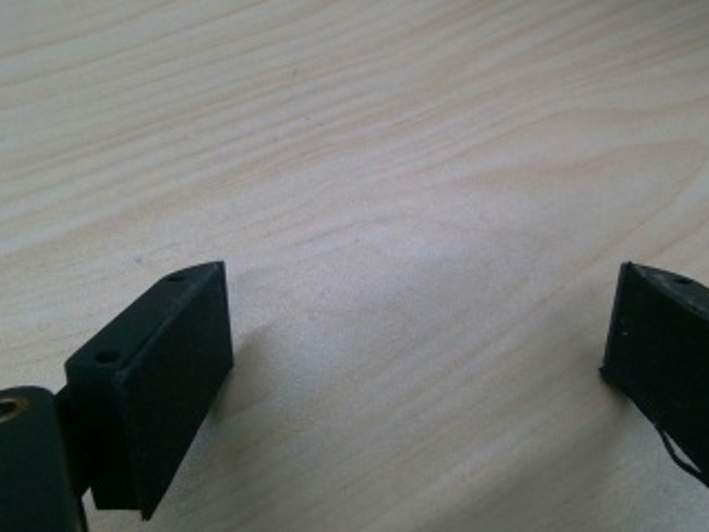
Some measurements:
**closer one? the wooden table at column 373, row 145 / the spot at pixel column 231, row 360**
the spot at pixel column 231, row 360

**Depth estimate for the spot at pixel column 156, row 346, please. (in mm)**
67 mm

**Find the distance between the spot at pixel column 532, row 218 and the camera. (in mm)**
118 mm

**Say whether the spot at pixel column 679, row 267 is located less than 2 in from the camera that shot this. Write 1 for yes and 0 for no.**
0

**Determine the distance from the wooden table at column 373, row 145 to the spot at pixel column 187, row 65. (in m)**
0.066 m

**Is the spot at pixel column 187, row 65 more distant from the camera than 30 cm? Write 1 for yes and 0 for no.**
0

